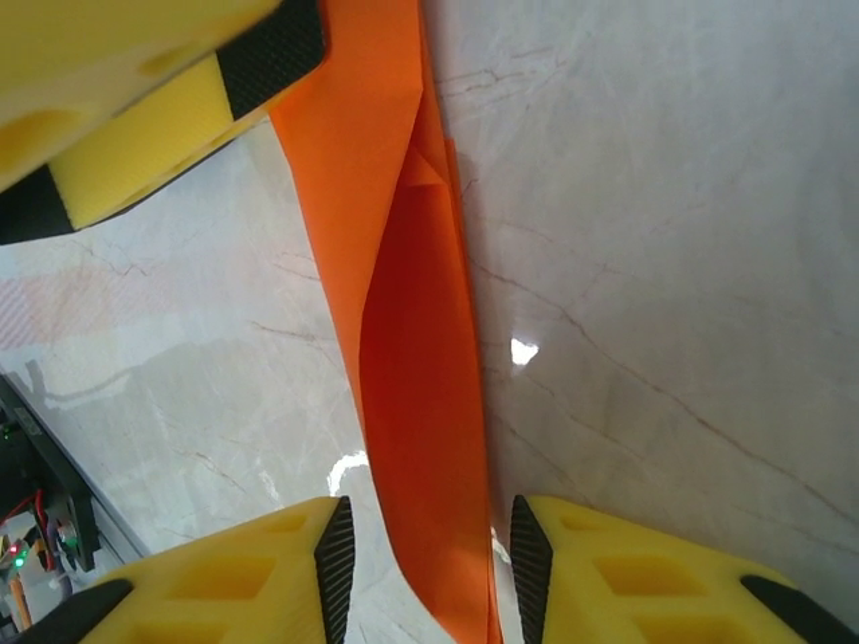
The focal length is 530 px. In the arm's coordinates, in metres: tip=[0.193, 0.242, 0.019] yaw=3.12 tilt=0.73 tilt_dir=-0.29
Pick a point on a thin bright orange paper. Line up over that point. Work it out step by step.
Thin bright orange paper: at (371, 157)
Going straight down, the gripper lands at: (454, 505)
Offset right in the image ≈ -0.017 m
Offset up in the image ≈ 0.062 m
Image right, in the arm's axes = (cos(yaw), sin(yaw)) = (cos(3.12), sin(3.12)) = (-1.000, 0.022)
Image up, in the arm's axes = (-sin(yaw), cos(yaw)) = (-0.022, -1.000)
Move = offset right × image right + offset up × image up = -0.017 × (-1.000, 0.022) + 0.062 × (-0.022, -1.000) = (0.016, -0.062) m
New position = tip + move = (0.193, 0.242) + (0.016, -0.062) = (0.209, 0.180) m
Distance to move = √(0.016² + (-0.062)²) = 0.064 m
Lined up before the move (within 0.02 m)? 0.064 ≥ 0.02, so no
